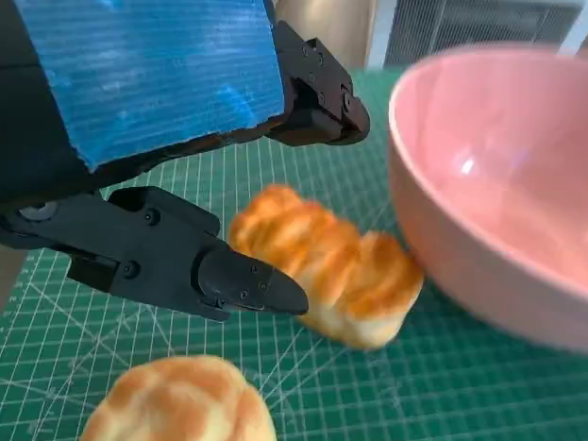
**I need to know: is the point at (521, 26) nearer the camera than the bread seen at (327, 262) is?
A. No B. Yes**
A

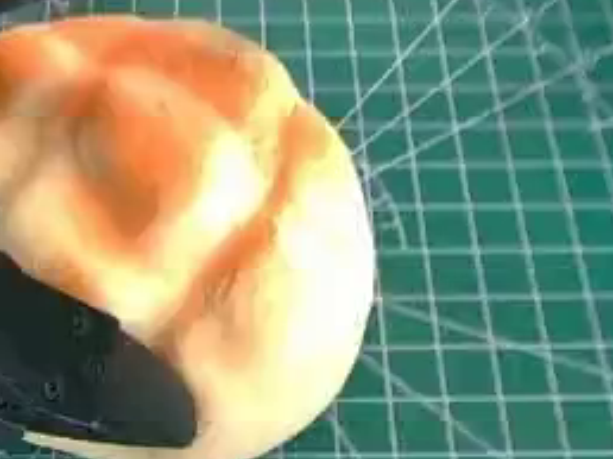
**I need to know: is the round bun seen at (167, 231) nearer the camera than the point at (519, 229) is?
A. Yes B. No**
A

